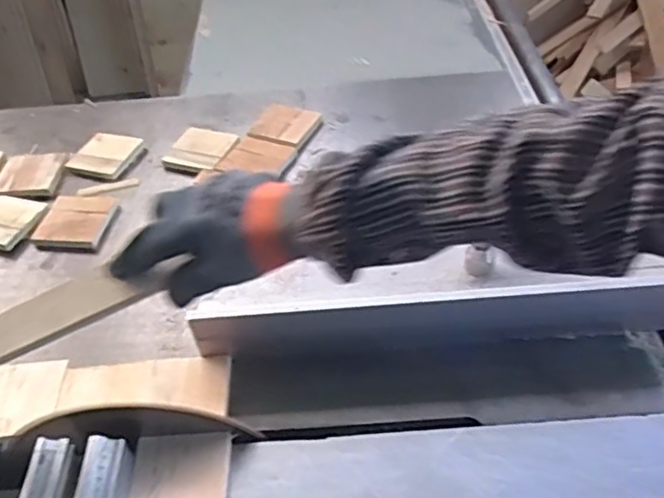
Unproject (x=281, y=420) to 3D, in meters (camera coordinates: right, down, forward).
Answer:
(-0.052, 0.174, 0.627)

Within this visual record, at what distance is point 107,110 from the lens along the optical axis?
105.5 cm

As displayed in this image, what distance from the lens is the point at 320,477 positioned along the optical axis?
585 millimetres

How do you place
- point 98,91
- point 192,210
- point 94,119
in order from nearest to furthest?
1. point 192,210
2. point 94,119
3. point 98,91

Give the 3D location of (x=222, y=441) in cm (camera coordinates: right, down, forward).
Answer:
(-10.7, 18.7, 60.1)

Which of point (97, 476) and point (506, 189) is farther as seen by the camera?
point (97, 476)

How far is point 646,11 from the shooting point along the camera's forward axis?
2.01 meters

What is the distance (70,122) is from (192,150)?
10.36 inches

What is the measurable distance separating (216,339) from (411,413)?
216 mm

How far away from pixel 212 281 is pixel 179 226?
4.9 centimetres

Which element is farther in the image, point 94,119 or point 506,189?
point 94,119

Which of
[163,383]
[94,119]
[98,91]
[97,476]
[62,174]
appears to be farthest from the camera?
[98,91]

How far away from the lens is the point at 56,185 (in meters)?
0.91

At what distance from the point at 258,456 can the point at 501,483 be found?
9.09 inches

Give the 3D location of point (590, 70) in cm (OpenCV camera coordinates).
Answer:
(85.2, -58.8, 203.7)

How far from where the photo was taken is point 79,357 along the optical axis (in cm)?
70.6

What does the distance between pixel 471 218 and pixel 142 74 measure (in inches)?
90.56

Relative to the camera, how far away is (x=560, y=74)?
6.749 ft

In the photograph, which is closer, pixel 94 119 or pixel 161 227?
pixel 161 227

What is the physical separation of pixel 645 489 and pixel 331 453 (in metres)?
0.29

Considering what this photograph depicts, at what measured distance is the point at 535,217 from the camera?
38.3 cm

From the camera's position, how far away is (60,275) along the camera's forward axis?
2.587ft

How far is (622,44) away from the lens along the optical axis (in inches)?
78.38
